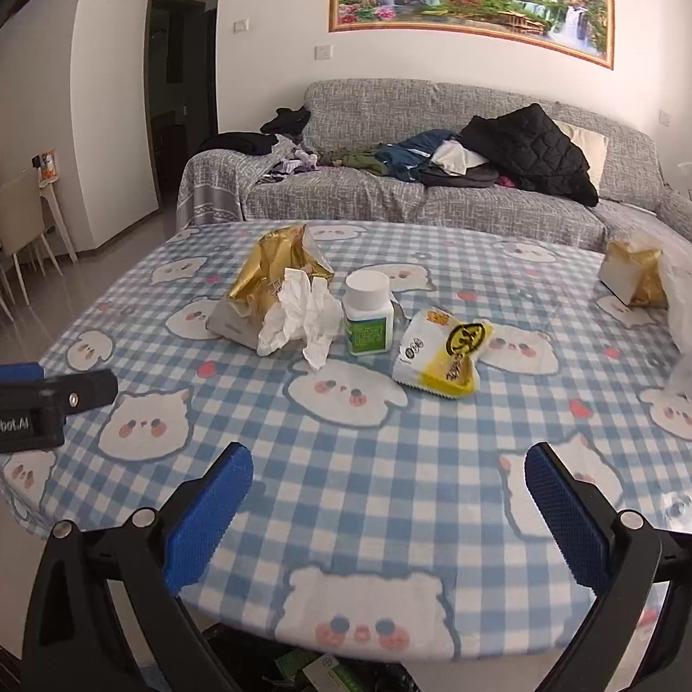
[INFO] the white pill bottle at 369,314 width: 1.7 in
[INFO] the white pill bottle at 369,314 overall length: 2.9 in
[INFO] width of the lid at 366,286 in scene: 1.4 in
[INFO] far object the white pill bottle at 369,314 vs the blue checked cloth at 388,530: The white pill bottle
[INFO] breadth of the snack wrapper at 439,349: 2.7 in
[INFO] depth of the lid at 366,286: 10.9 in
